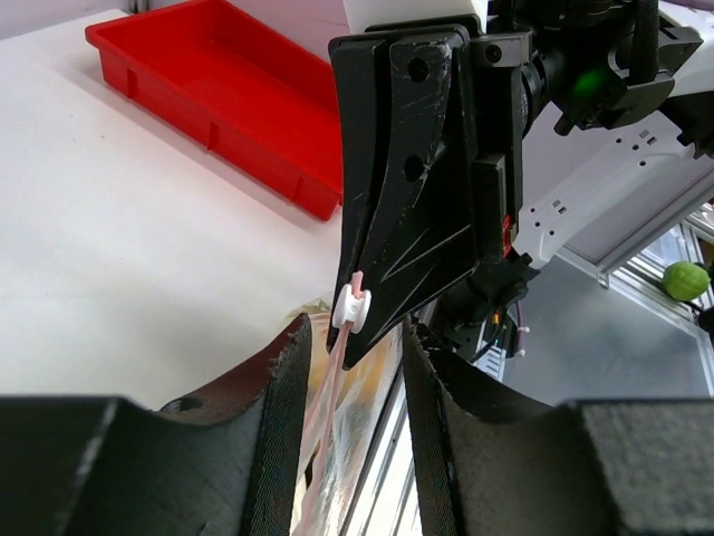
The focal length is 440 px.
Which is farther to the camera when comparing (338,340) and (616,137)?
(616,137)

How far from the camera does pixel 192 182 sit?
1.968ft

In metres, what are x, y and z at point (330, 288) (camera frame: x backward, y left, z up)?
(-0.574, 0.040, -0.023)

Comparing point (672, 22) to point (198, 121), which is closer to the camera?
point (672, 22)

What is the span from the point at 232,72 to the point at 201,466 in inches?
34.05

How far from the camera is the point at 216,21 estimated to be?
0.809 metres

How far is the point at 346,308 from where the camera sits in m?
0.167

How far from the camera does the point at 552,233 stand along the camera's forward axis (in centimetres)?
49.4

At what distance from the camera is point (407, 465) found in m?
0.466

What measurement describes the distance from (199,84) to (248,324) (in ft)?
1.533

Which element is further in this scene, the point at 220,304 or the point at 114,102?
the point at 114,102

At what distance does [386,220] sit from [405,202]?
1.0cm

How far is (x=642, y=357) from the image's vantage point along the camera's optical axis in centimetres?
71.9

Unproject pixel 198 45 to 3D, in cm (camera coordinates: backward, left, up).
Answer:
(-79.3, 29.9, 41.5)

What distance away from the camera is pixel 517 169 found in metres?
0.186

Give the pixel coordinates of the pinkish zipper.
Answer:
(327, 385)

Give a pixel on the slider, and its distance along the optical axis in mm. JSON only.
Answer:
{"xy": [351, 304], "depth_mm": 168}

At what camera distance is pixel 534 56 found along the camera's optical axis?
0.701 ft

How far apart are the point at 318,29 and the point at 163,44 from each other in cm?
26.5
